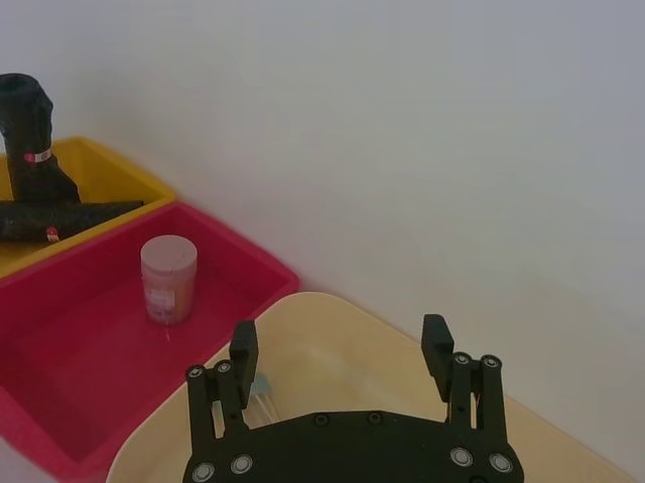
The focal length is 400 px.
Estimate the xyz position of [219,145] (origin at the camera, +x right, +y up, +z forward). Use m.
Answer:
(-0.109, 0.100, 0.409)

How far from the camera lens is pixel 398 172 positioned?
1.025 feet

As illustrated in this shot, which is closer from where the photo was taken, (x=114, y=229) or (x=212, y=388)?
(x=212, y=388)

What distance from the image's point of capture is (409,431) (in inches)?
4.23

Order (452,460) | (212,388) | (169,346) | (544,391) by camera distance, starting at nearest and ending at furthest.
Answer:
(452,460), (212,388), (544,391), (169,346)

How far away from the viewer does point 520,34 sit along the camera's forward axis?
0.751ft

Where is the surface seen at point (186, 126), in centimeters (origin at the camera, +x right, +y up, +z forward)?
(-14.7, 12.4, 42.4)

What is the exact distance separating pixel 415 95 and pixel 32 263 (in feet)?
1.113

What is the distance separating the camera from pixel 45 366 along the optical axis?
0.338 metres

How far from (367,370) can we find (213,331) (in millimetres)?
160

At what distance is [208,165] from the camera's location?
1.415ft

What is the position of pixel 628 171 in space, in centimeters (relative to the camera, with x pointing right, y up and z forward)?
(17.7, 4.1, 22.8)

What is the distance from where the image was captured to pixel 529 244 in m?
0.278

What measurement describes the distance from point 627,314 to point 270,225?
30.8 centimetres

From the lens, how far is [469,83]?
0.257 m

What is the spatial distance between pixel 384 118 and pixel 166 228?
27.3cm

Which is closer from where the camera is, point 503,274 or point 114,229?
point 503,274

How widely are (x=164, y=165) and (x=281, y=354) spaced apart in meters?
0.263

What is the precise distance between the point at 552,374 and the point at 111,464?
1.040ft

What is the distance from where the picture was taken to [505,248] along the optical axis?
0.289 meters

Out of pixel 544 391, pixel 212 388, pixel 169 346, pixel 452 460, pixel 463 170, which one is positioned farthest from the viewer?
pixel 169 346

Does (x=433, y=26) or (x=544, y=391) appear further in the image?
(x=544, y=391)

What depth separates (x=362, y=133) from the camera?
31.6 cm
